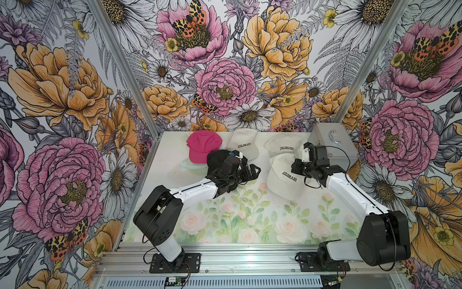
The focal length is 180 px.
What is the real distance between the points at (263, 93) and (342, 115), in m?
0.518
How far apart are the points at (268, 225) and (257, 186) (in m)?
0.209
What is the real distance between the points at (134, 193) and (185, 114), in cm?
54.5
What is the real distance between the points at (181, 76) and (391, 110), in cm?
99.7
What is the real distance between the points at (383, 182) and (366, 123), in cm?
30.5
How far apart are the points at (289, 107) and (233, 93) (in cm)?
35.4
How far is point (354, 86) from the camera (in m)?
0.990
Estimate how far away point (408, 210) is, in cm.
71.5
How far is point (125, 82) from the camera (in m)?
0.937
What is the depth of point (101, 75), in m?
0.775
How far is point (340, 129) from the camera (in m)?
1.051
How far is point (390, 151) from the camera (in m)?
0.796
